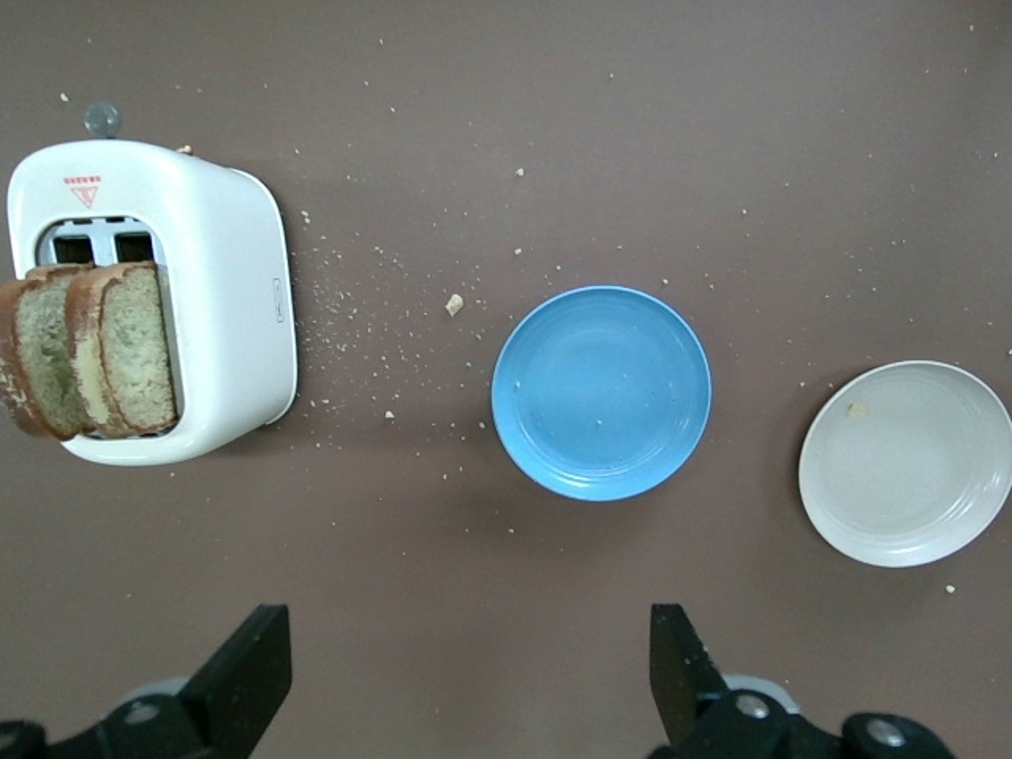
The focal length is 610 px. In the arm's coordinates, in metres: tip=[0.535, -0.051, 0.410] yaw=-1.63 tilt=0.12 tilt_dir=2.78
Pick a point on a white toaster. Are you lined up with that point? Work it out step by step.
White toaster: pixel (103, 201)
Spot straight below the gripper: (515, 367)
Gap right in the image: about -0.263 m
Gap up in the image: about 0.141 m
Image right, in the arm's axes = (cos(yaw), sin(yaw)) = (cos(-1.63), sin(-1.63)) = (-0.059, -0.998)
Image up, in the arm's axes = (-sin(yaw), cos(yaw)) = (0.998, -0.059)
Move = gap right * image right + gap up * image up = -0.263 * (-0.059, -0.998) + 0.141 * (0.998, -0.059) = (0.156, 0.254) m
Target = tip + move = (0.535, -0.051) + (0.156, 0.254) = (0.691, 0.203) m
Distance to move = sqrt(0.156^2 + 0.254^2) = 0.298 m
Lined up (within 0.02 m)? 0.298 >= 0.02, so no
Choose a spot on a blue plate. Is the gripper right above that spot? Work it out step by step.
Blue plate: pixel (603, 372)
Spot straight below the gripper: (515, 367)
Gap right in the image: about 0.081 m
Gap up in the image: about -0.007 m
Image right, in the arm's axes = (cos(yaw), sin(yaw)) = (cos(-1.63), sin(-1.63)) = (-0.059, -0.998)
Image up, in the arm's axes = (-sin(yaw), cos(yaw)) = (0.998, -0.059)
Move = gap right * image right + gap up * image up = 0.081 * (-0.059, -0.998) + (-0.007) * (0.998, -0.059) = (-0.012, -0.080) m
Target = tip + move = (0.535, -0.051) + (-0.012, -0.080) = (0.523, -0.131) m
Distance to move = sqrt((-0.012)^2 + (-0.080)^2) = 0.081 m
Lined up (within 0.02 m)? 0.081 >= 0.02, so no
